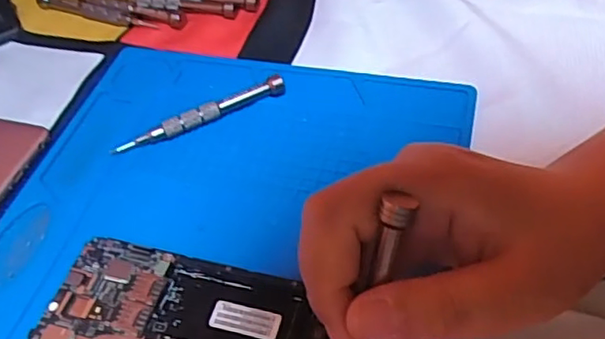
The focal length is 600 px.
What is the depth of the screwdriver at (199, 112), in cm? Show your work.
Edges: (112, 151), (284, 83)
Actual span across the line of sight ≈ 10.6 cm
Span in the image = √((284 − 112)² + (151 − 83)²) = 185 px
Distance = focal length × actual span / span in the image = 600 × 10.6 / 185 = 34.4 cm
